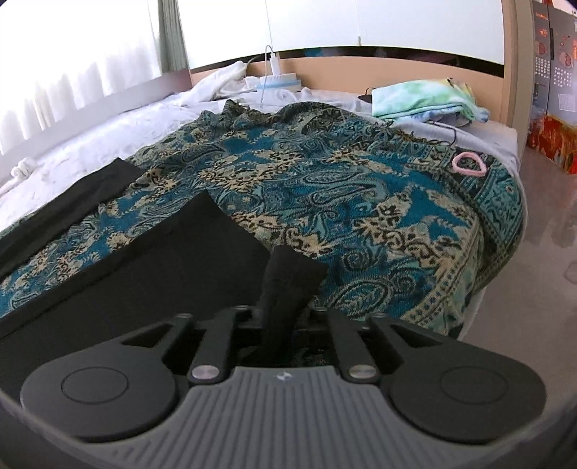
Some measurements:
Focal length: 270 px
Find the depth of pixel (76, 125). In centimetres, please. 110.3 centimetres
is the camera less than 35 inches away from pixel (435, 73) yes
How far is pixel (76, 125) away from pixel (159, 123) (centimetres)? 96.1 centimetres
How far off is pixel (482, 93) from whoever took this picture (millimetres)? 417 millimetres
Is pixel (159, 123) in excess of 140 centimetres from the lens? no
